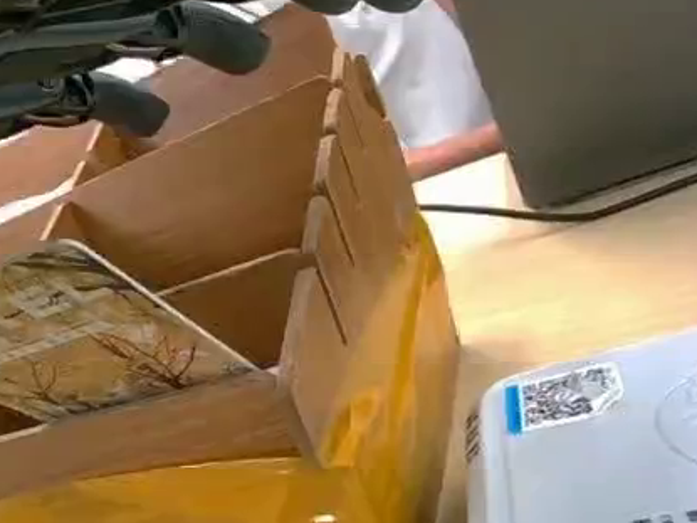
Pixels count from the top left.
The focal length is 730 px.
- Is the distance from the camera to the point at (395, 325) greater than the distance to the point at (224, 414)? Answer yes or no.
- yes
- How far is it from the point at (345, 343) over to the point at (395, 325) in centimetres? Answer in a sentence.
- Measured point to point, the point at (345, 343) and the point at (395, 325) are 3.8 cm apart.
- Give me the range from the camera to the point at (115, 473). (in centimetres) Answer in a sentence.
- Seen from the camera, the point at (115, 473) lies at a depth of 14.6 cm.
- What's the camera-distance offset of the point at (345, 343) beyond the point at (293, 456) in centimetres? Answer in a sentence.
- The point at (345, 343) is farther from the camera than the point at (293, 456) by 2.3 cm.
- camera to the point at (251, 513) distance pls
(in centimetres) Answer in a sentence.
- The point at (251, 513) appears at a camera distance of 14.2 cm.
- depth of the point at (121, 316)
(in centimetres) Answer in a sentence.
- The z-distance from the camera to the point at (121, 316) is 11.5 cm.
